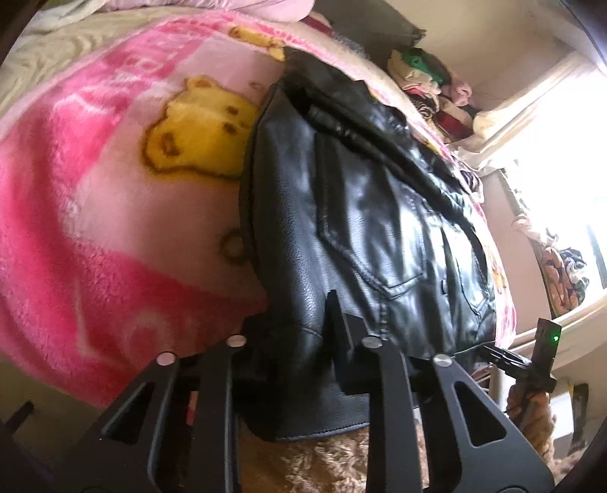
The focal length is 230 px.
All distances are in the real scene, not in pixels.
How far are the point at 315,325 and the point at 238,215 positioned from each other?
0.252 feet

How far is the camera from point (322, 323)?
100 mm

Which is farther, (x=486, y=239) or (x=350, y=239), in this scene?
(x=486, y=239)

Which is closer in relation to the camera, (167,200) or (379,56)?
(167,200)

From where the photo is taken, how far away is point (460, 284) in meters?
0.250

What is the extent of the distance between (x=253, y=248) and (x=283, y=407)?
3.06 inches

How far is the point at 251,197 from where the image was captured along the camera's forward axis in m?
0.128

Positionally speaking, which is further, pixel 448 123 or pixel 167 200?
pixel 448 123

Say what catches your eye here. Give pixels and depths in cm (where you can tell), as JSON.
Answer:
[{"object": "black leather jacket", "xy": [364, 212], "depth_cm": 18.1}, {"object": "pink cartoon blanket", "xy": [95, 228]}]

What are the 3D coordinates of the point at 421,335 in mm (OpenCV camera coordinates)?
(100, 79, 169)

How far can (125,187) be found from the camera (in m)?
0.099

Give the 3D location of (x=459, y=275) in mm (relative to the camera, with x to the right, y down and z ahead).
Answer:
(206, 45, 256)

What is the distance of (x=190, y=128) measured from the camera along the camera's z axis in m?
0.136

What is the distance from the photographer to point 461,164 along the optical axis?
5.001 feet

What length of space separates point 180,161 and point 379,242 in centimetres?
15.3

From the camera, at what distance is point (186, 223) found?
11.4cm

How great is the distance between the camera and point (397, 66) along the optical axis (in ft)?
4.664

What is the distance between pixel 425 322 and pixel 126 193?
0.791 feet
